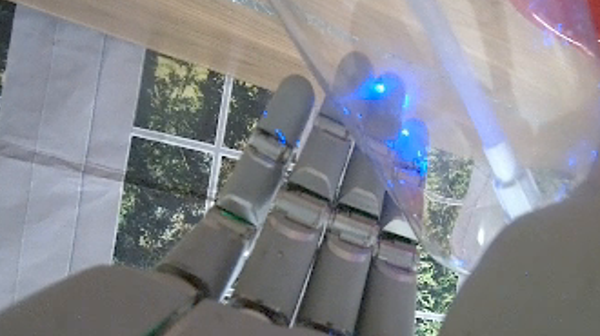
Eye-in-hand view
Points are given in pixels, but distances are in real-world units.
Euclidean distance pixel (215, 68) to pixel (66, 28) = 19 cm
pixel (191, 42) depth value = 57 cm
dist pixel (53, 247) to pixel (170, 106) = 24 cm
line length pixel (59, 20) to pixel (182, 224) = 29 cm
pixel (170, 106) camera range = 65 cm
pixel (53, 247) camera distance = 62 cm
